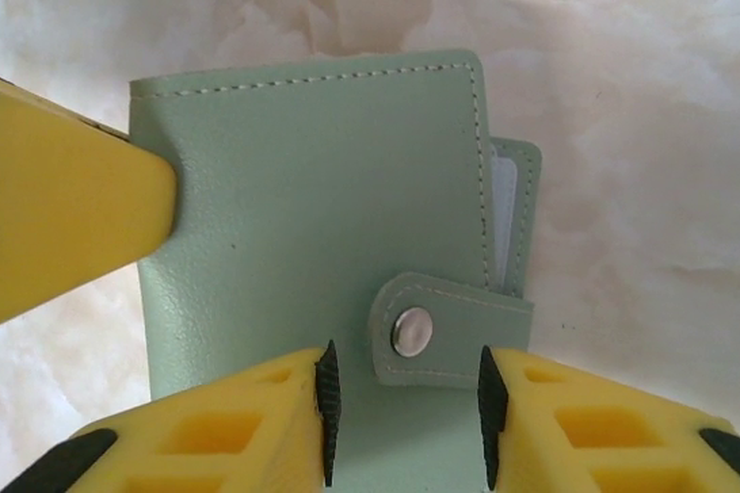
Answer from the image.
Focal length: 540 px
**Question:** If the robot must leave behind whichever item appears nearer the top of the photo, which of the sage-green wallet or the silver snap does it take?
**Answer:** the silver snap

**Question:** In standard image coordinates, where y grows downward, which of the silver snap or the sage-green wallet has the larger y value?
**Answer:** the silver snap

